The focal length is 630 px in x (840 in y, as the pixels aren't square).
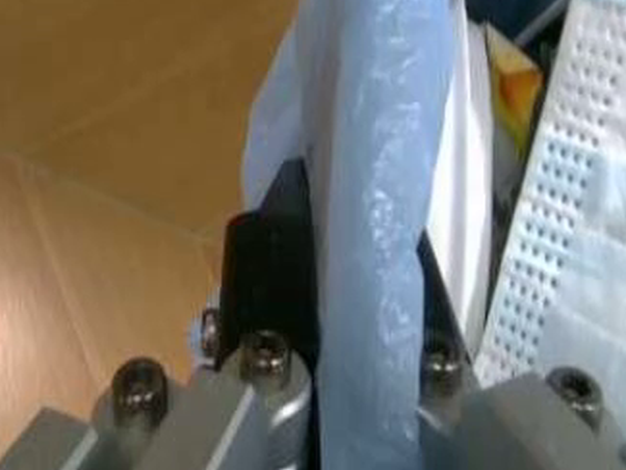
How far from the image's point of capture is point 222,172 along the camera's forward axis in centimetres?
69.1

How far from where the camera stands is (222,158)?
694 mm

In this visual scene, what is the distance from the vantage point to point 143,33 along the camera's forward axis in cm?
69.0

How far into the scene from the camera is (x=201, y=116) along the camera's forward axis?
694 mm

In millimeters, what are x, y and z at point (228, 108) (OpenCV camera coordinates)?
(-98, -108, 706)

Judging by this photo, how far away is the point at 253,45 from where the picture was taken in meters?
0.729

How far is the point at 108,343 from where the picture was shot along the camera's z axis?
624 mm

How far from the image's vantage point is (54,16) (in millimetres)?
661

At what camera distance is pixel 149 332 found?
64.1cm

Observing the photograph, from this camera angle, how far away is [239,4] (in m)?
0.734

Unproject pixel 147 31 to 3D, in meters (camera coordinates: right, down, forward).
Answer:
(-0.189, -0.173, 0.692)
